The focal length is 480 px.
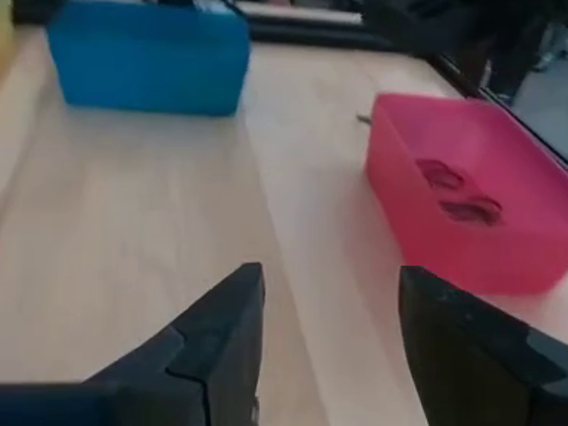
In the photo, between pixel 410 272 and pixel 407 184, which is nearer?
pixel 410 272

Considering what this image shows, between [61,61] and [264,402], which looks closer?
[264,402]

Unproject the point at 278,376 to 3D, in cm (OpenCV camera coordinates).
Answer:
(-0.3, 9.0, 26.6)

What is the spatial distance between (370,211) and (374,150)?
2.19 inches

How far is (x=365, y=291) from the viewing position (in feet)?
1.075

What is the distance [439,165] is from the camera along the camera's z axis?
465 mm

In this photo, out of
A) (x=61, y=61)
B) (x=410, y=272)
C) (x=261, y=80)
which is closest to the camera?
(x=410, y=272)

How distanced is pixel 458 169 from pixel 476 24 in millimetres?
211

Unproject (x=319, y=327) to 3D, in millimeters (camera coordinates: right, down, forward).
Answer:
(22, 70, 298)

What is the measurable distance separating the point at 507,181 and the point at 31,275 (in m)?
0.384

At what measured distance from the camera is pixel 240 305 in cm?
8.3

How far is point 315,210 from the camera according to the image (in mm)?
390

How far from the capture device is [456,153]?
0.463m

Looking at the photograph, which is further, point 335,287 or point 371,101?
point 371,101

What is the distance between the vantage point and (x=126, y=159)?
15.83 inches

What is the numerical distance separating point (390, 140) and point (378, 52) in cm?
39.0

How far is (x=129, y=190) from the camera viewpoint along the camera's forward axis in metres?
0.371

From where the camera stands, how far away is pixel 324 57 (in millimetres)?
666

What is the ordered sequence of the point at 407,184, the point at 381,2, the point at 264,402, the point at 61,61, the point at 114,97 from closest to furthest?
the point at 264,402 → the point at 381,2 → the point at 407,184 → the point at 61,61 → the point at 114,97

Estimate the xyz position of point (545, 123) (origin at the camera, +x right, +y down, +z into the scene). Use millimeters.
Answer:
(1593, -543, 2893)

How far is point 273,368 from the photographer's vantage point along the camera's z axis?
270 millimetres

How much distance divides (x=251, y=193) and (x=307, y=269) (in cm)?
9.0

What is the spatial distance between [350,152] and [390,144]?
94mm
